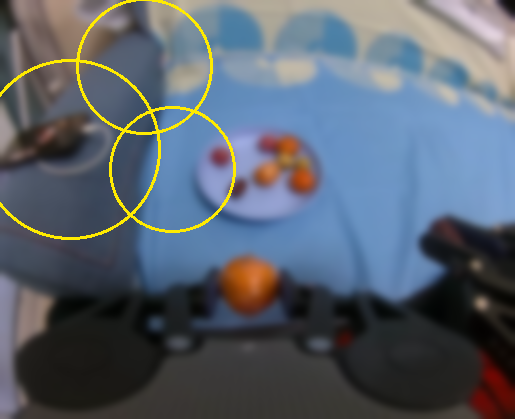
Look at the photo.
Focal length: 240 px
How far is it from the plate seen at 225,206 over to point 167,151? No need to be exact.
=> Around 171 millimeters.
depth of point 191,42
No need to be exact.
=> Around 516 millimeters.
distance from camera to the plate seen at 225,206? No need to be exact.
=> Around 352 millimeters.
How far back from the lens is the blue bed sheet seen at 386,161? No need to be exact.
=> Around 402 millimeters.
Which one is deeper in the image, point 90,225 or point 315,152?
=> Point 315,152.
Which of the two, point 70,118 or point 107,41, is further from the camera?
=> Point 107,41.
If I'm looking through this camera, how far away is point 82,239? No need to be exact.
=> Around 219 millimeters.
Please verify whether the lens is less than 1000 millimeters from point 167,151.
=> Yes.
